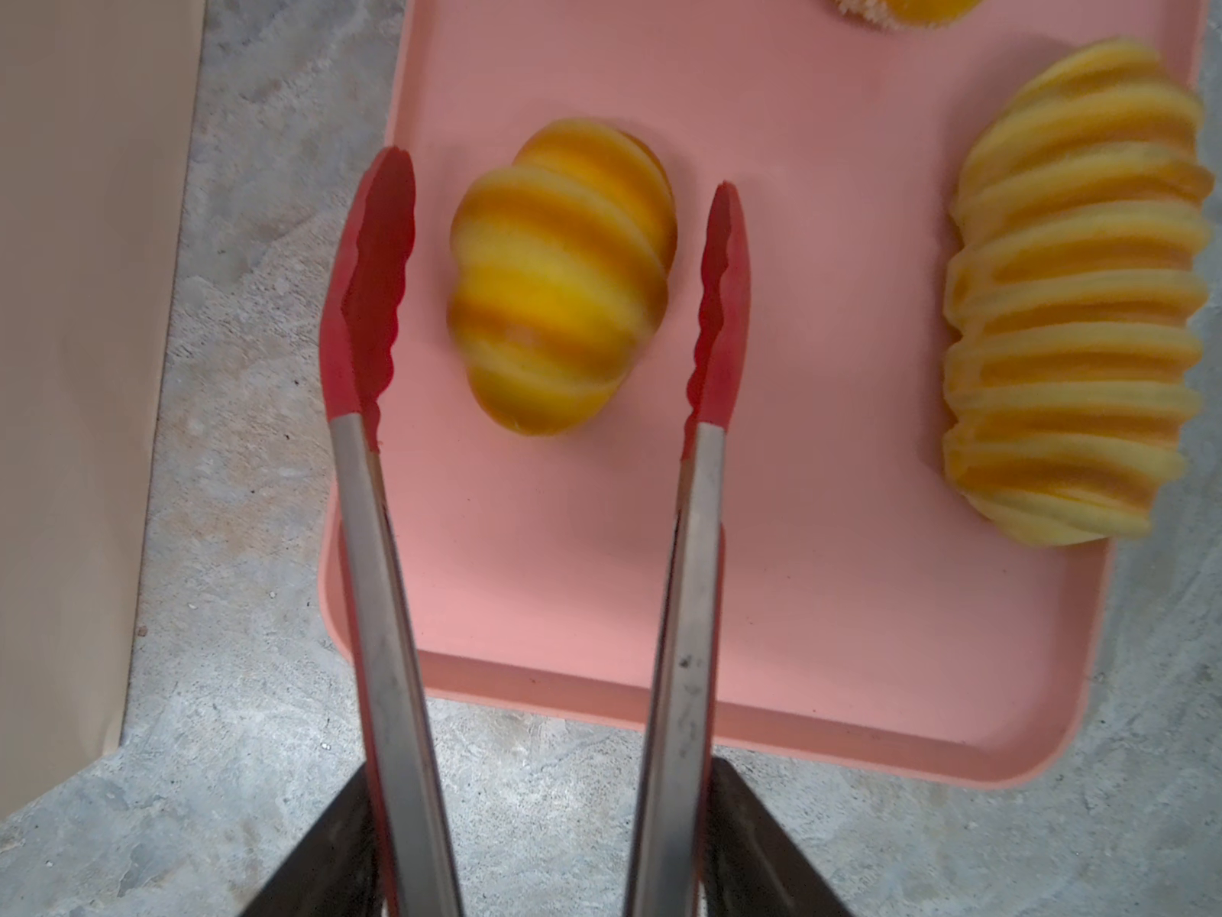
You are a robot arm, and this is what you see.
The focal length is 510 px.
The width across the small striped roll at pixel (561, 277) works out to 6.1 centimetres.
Seen from the camera, of the pink tray and the small striped roll at pixel (561, 277) the further one is the pink tray.
The estimated depth of the larger striped roll at pixel (1077, 302) from the camera is 15.1 centimetres.
